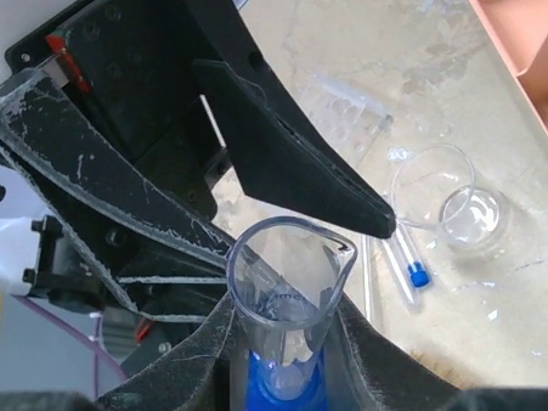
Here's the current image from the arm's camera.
Input: What is the distance between the surface at (404, 122) and the surface at (442, 90), measured point to point? Measure in m. Answer in a sentence.
Output: The real-world distance between the surface at (404, 122) and the surface at (442, 90) is approximately 0.040 m.
Input: How far off is the surface at (92, 12) from whoever took this picture? Measure in m. Answer in a sentence.
Output: Seen from the camera, the surface at (92, 12) lies at a depth of 0.171 m.
Input: How much more remote from the camera is the surface at (404, 122) than the surface at (126, 268)? Measure in m. Answer in a sentence.
Output: Along the optical axis, the surface at (404, 122) is offset behind the surface at (126, 268) by 0.260 m.
Input: Give me the depth of the surface at (109, 20). Measure in m. Answer in a sentence.
Output: From where the picture was taken, the surface at (109, 20) is about 0.176 m away.
Input: Is the surface at (513, 371) less than 0.81 m out from the lens? Return a boolean.
Output: true
Input: Looking at this photo, is the surface at (480, 245) or the surface at (442, 90) farther from where the picture was taken? Answer in a sentence.
Output: Between the surface at (480, 245) and the surface at (442, 90), the more distant from the lens is the surface at (442, 90).
